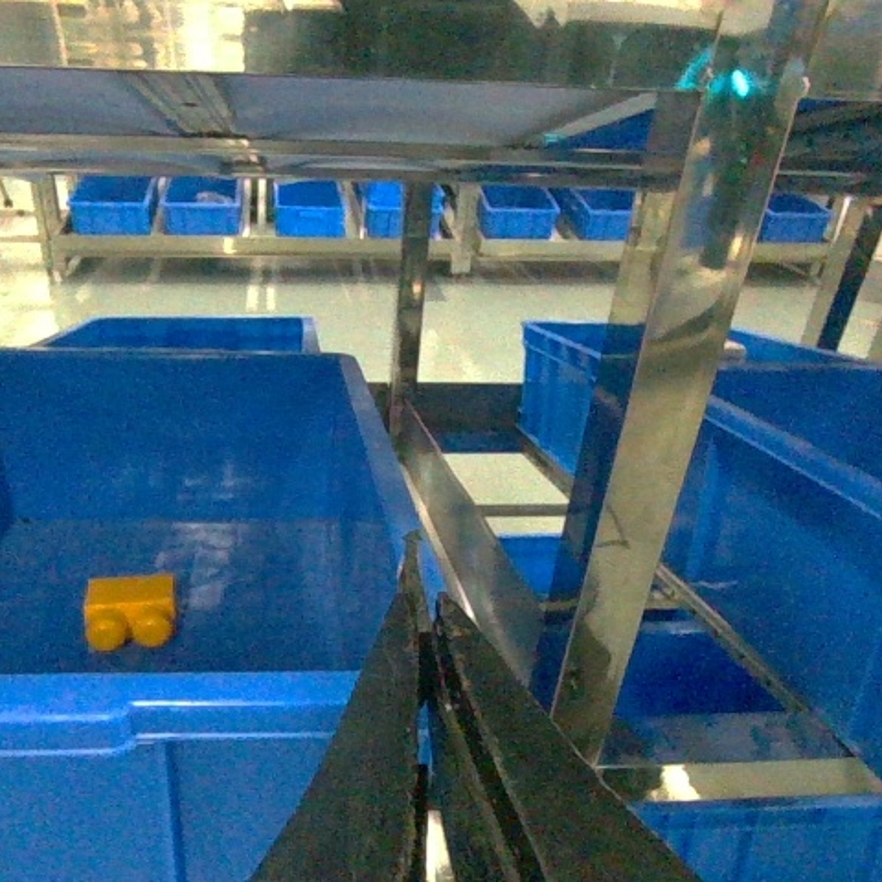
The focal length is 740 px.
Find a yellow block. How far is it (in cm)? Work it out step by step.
Pixel: (125, 607)
Endpoints: (86, 615), (176, 610)
Span in pixels = √((176 - 86)² + (615 - 610)²) = 90 px
Real span ≈ 6.3 cm
Depth = focal length · real span / span in pixels = 740 · 6.3 / 90 = 51.8 cm
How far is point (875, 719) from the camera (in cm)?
44.2
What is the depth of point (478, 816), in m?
0.077
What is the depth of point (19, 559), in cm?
64.7
